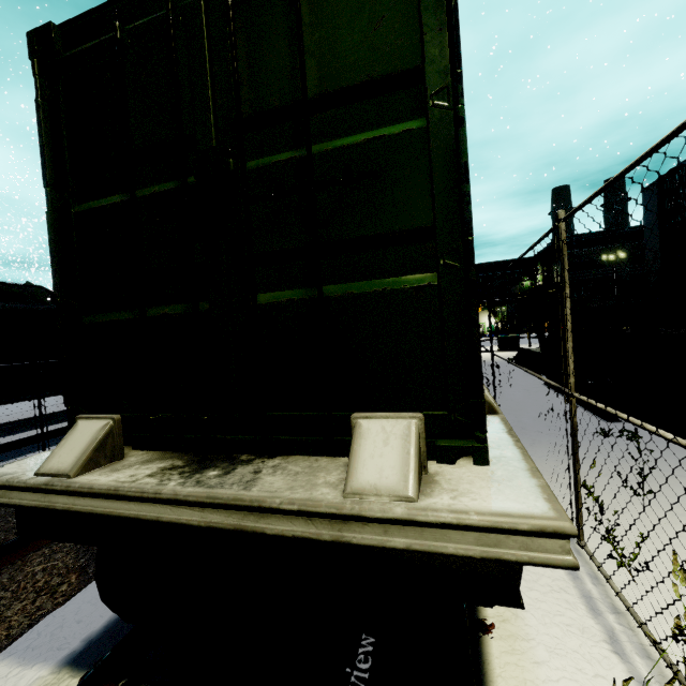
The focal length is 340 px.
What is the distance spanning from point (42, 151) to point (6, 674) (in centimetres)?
345

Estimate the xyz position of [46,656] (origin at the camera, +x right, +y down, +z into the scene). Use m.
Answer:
(-2.05, 2.17, 2.38)

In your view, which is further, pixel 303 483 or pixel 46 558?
pixel 46 558

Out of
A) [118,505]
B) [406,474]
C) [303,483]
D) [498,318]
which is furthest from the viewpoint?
[498,318]

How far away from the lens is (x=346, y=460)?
1.67m

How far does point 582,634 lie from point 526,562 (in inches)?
78.5

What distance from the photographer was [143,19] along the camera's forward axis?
1.96 meters

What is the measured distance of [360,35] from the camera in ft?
5.30

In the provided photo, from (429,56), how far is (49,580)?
504 cm

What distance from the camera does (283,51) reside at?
173 cm

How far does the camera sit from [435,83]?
1519 millimetres

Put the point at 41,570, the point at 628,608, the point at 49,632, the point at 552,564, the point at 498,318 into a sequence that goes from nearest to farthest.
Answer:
the point at 552,564
the point at 628,608
the point at 49,632
the point at 41,570
the point at 498,318

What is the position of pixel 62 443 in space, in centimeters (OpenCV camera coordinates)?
(-155, 55, 189)

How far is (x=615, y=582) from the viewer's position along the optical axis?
282cm

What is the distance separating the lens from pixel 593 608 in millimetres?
2482

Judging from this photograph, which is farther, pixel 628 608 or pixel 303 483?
pixel 628 608

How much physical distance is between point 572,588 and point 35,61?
5.25 meters

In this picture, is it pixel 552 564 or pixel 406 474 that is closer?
pixel 552 564

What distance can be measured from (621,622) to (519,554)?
2282mm

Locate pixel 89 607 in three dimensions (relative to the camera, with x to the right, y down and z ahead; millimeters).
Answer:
(-2089, 2177, 2826)

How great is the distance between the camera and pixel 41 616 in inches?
113

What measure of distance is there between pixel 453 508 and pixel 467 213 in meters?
1.16

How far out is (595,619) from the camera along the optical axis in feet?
7.80
